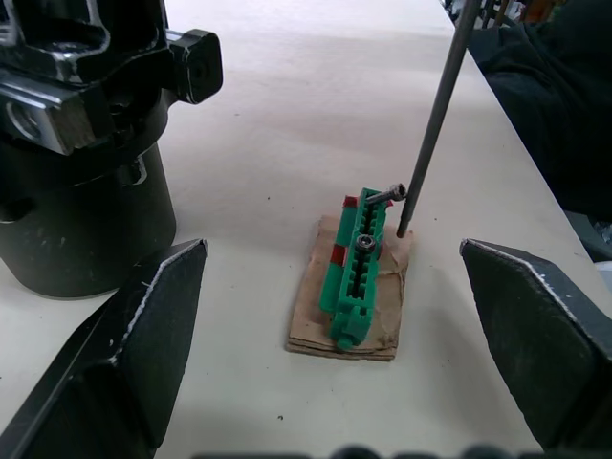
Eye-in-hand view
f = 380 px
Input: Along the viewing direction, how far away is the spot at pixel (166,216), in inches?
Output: 4.5in.
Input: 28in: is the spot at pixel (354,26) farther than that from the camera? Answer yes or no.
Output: No.
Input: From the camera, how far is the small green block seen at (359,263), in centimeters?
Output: 10.0cm.
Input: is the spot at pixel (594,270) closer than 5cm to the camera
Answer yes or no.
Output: No.
